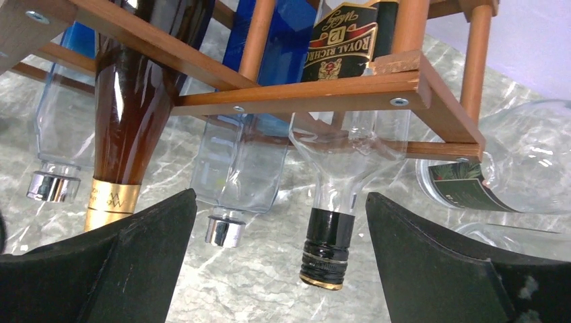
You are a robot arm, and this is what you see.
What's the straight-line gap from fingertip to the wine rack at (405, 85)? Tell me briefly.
My estimate: 3.1 inches.
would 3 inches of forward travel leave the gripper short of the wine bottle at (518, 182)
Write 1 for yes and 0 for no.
0
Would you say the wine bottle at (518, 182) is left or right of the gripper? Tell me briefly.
Should be right.
